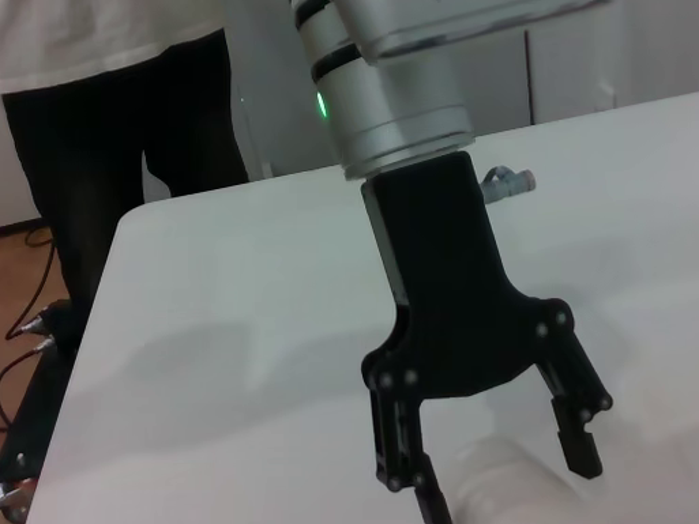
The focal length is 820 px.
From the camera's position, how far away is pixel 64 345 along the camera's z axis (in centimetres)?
174.0

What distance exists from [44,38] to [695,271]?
88.3cm

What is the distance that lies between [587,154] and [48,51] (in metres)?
0.744

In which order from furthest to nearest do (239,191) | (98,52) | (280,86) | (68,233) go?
(280,86) > (68,233) > (98,52) > (239,191)

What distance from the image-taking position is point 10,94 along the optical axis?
3.825 ft

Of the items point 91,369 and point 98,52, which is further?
point 98,52

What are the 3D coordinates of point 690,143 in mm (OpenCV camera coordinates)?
(297, -103, 714)

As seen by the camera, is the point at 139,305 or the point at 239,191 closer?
the point at 139,305

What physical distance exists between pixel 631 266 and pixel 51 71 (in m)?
0.856

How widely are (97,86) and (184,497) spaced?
33.91 inches

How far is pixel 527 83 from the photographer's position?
1.890 meters

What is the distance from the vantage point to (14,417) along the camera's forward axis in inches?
71.01

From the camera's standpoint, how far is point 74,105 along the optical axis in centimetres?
119.1

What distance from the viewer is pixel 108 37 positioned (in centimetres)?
111.8

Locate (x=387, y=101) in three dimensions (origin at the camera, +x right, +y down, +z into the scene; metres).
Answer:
(0.014, -0.058, 0.294)

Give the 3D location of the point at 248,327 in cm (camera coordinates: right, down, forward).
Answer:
(-7.1, 4.6, 58.2)

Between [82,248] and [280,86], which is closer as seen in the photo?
[82,248]

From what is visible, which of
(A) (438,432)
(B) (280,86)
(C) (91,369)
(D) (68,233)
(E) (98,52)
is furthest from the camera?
(B) (280,86)

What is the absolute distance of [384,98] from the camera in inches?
11.56

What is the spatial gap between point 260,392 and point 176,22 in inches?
30.76

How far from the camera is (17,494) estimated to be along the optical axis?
1.487 metres

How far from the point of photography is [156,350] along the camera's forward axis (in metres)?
0.578

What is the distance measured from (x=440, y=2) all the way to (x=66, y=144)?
1071mm
